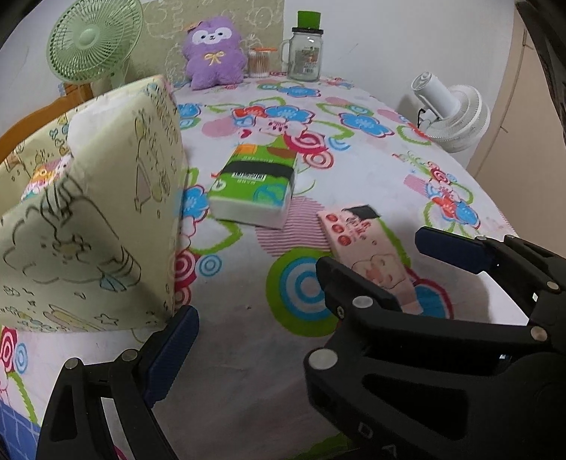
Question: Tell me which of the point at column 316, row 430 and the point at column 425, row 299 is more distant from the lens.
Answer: The point at column 425, row 299.

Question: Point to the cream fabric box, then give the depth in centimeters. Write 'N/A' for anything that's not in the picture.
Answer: column 86, row 222, 4.9 centimeters

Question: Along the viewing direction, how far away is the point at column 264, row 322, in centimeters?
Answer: I'd estimate 11.7 centimeters.

